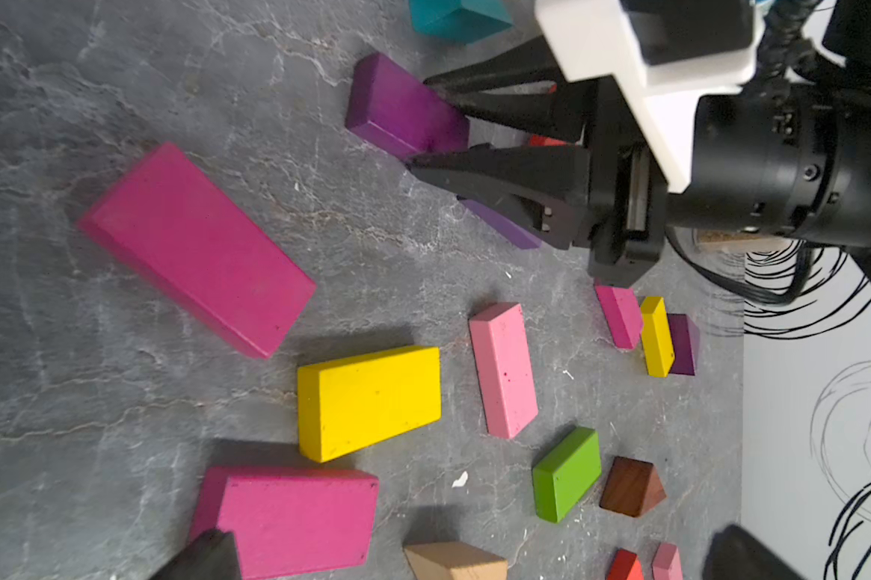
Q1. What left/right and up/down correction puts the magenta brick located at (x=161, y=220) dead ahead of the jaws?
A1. Left 8.2cm / up 3.7cm.

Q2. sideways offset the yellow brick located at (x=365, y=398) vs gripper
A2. Left 3.7cm.

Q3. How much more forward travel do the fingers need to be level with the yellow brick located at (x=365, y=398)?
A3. 8.3cm.

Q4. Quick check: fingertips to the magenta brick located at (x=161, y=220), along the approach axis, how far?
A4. 6.3cm.

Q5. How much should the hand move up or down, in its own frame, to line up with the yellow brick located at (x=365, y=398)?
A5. Down 3.7cm.

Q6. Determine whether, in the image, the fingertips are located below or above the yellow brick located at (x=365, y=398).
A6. Below.

